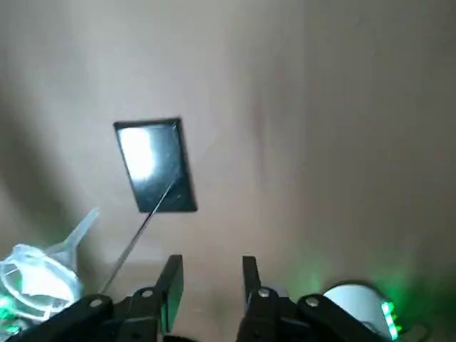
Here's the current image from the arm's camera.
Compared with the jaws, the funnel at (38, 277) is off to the left.
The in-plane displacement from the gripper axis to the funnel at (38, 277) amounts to 6in to the left and 2in down.
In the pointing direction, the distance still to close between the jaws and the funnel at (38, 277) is 3in.
